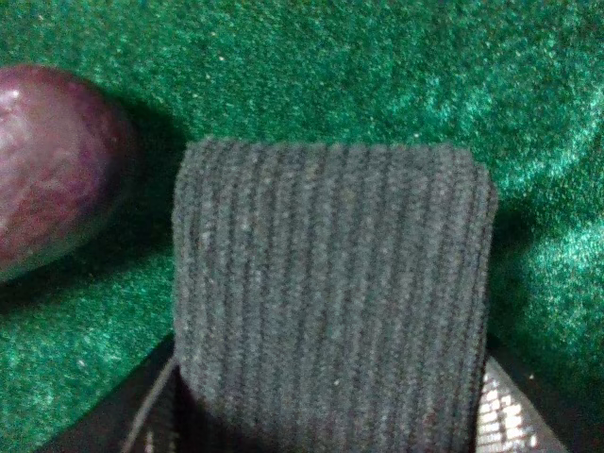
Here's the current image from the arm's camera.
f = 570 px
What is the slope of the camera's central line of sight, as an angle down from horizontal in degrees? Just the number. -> 78
